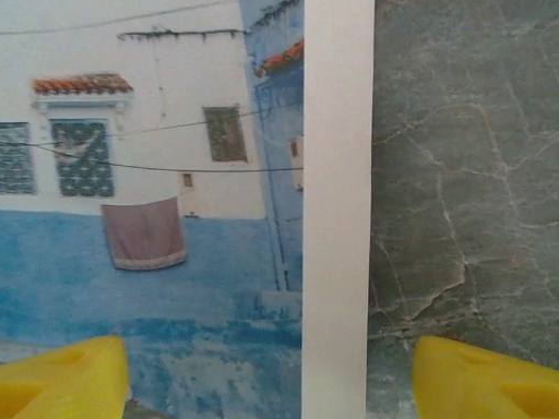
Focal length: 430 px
depth from camera for the spot at [57, 42] -> 109 mm
Which would the camera see as farther away: the spot at [271, 226] or the spot at [447, 391]? -> The spot at [271, 226]
What's the z-distance of the spot at [34, 200] from the camera? -> 117 mm
